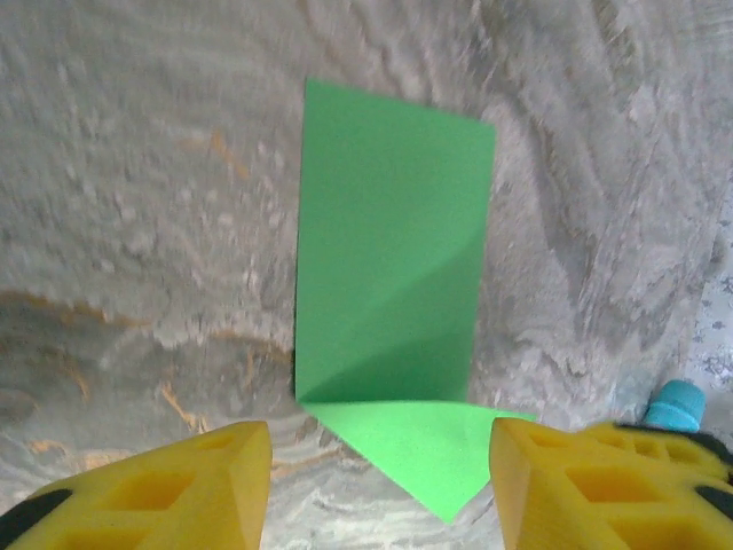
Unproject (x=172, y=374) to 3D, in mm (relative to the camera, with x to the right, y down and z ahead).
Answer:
(-54, 27, 121)

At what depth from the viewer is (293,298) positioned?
0.470ft

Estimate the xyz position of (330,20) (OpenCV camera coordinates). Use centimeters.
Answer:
(-1.3, -7.7, 13.5)

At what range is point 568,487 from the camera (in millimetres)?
63

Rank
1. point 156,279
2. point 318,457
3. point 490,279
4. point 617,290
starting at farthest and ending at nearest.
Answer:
point 617,290
point 490,279
point 318,457
point 156,279

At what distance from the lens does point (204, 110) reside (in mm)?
114

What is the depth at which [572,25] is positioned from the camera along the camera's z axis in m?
0.233

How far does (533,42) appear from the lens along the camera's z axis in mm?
210

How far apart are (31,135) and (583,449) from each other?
12.1 cm

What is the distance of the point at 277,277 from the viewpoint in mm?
138

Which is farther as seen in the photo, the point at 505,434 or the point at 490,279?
the point at 490,279

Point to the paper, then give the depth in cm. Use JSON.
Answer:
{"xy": [389, 264], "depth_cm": 17.1}

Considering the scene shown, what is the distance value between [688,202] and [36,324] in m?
0.538

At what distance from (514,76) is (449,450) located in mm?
173

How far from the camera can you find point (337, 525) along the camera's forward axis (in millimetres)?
176

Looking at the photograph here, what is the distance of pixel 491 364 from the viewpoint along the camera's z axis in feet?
0.777

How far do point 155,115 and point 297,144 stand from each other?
0.041 meters

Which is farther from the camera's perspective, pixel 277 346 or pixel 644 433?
pixel 644 433
